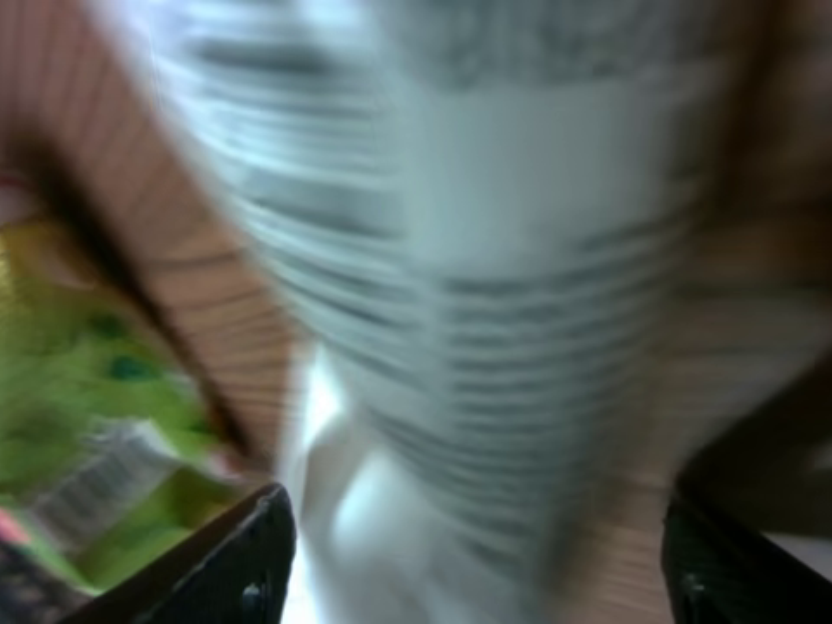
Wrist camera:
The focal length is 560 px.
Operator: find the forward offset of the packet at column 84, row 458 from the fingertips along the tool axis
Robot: 2.2 inches
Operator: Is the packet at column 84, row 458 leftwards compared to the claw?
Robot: yes
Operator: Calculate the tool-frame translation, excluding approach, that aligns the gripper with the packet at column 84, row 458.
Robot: left by 4.5 inches and down by 1.4 inches
